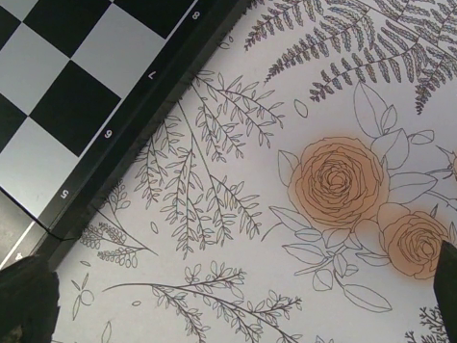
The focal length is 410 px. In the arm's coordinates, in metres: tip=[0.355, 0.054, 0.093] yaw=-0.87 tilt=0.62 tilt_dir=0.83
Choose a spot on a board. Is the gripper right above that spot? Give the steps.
Board: pixel (36, 17)
Going straight down, the gripper lands at: (274, 243)
Gap right in the image ≈ -0.108 m
Gap up in the image ≈ 0.102 m
Image right, in the arm's axes = (cos(yaw), sin(yaw)) = (cos(-0.87), sin(-0.87)) = (0.645, -0.764)
Image up, in the arm's axes = (-sin(yaw), cos(yaw)) = (0.764, 0.645)
Move = gap right × image right + gap up × image up = -0.108 × (0.645, -0.764) + 0.102 × (0.764, 0.645) = (0.008, 0.148) m
New position = tip + move = (0.355, 0.054) + (0.008, 0.148) = (0.363, 0.202) m
Length of the move = √(0.008² + 0.148²) = 0.148 m
Lined up (within 0.02 m)? 0.148 ≥ 0.02, so no
